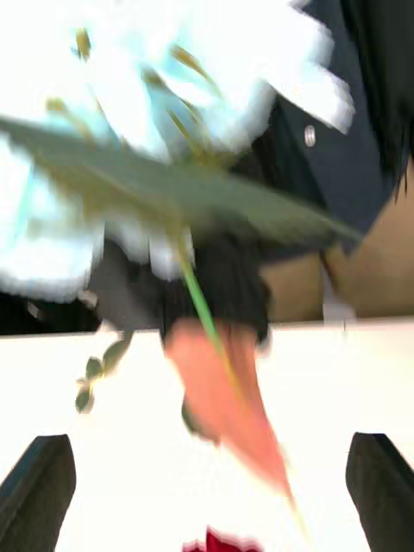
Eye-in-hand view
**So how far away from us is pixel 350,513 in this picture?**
13.0 inches

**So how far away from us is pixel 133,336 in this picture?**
24.6 inches

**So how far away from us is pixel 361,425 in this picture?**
14.7 inches

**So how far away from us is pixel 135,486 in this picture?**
17.4 inches

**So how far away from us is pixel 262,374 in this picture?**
18.3 inches

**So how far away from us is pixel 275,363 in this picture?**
18.4 inches

